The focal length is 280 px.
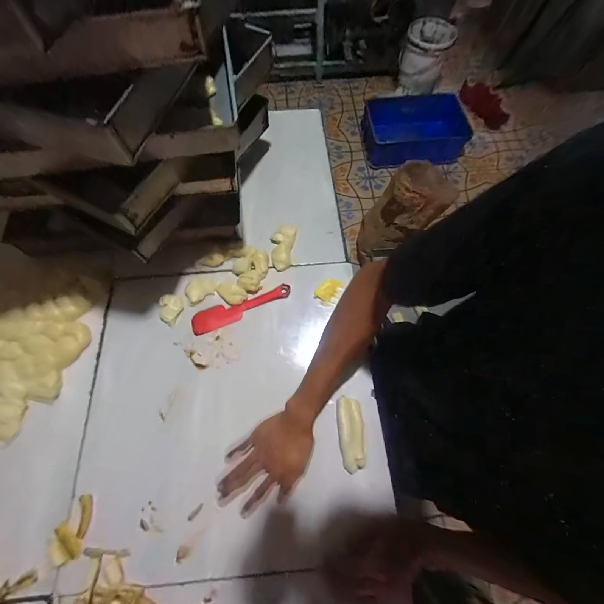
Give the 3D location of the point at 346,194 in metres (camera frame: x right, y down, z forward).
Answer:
(0.273, -0.665, 1.735)

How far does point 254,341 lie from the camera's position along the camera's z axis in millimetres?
522

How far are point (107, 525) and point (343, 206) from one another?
65.12 inches

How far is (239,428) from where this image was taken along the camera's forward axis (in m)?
0.455

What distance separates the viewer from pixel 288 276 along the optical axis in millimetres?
569

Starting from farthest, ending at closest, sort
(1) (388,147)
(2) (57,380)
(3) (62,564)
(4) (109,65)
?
(1) (388,147)
(2) (57,380)
(3) (62,564)
(4) (109,65)

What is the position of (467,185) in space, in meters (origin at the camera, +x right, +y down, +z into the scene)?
(1.031, -0.728, 1.747)

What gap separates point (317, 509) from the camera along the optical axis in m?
0.415

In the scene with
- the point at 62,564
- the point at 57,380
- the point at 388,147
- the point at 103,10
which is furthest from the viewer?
the point at 388,147

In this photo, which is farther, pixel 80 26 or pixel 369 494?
pixel 369 494

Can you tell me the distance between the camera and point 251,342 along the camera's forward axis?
52.1 centimetres

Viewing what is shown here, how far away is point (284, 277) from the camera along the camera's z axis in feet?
1.861

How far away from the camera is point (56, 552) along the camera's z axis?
15.79 inches

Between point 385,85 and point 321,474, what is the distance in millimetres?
2440

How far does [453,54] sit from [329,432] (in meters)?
2.681

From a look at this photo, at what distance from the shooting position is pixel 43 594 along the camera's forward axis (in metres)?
0.388

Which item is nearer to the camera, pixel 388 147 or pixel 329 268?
pixel 329 268

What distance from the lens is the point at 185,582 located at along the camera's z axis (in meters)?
0.390

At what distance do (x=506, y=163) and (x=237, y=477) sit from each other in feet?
7.795

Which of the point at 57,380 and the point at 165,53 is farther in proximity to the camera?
the point at 57,380

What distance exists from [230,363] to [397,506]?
1.125 ft

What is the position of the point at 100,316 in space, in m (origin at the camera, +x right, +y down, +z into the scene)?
(-0.386, 0.027, 0.537)

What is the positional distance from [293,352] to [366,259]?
42.06 inches
